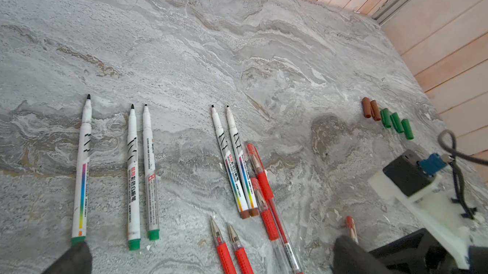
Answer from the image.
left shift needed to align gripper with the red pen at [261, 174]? No
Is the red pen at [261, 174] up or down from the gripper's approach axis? Down
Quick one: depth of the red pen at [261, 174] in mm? 294 mm
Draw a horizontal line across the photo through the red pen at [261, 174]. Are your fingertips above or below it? Below
